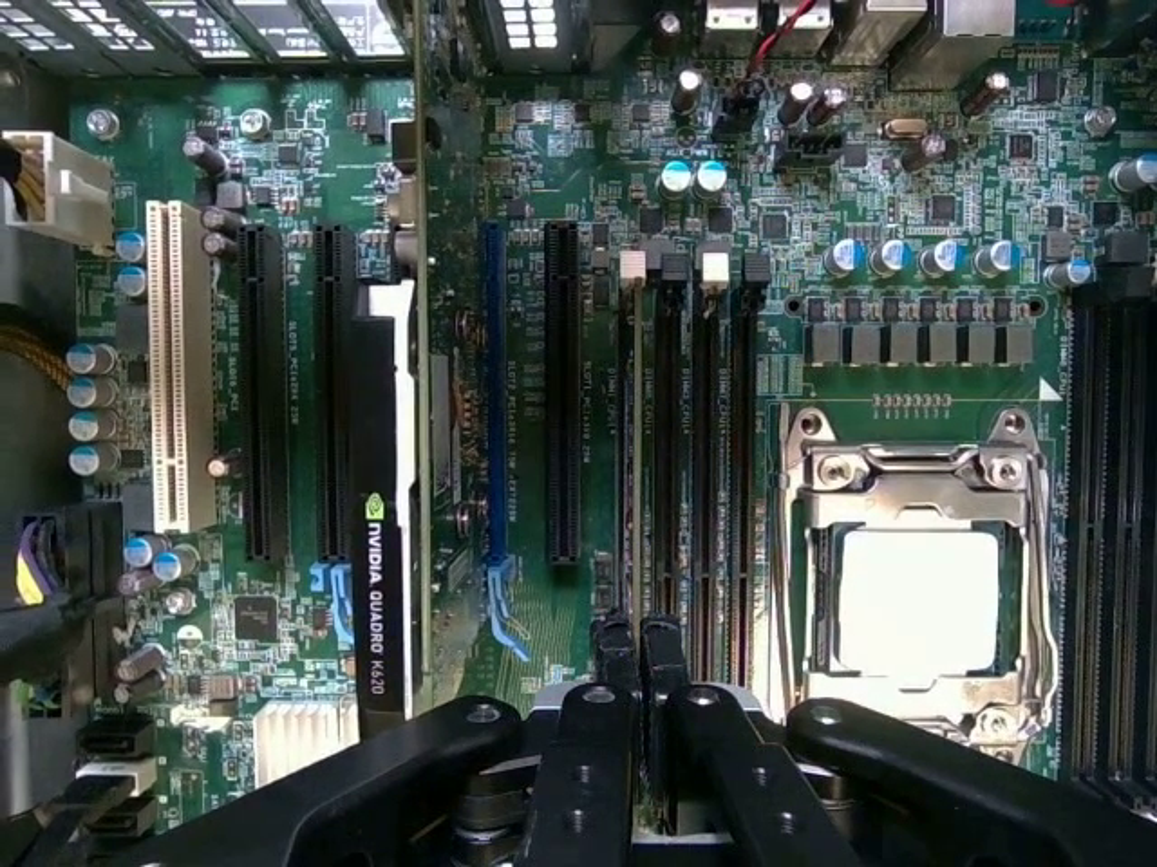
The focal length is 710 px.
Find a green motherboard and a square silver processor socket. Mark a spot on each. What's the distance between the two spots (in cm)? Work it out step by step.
Green motherboard: at (452, 163), depth ≈ 14.4 cm
Square silver processor socket: at (922, 596), depth ≈ 19.2 cm
Difference in the image plane ≈ 15.5 cm
Depth difference = 19.2 − 14.4 = 4.8 cm
Distance = √(difference in the image plane² + depth difference²) = √(15.5² + 4.8²) = 16.2 cm
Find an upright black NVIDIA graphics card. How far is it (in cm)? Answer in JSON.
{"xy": [384, 542], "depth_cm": 12.8}
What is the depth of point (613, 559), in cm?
19.9
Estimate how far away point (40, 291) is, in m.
0.19
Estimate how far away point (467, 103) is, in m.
0.16
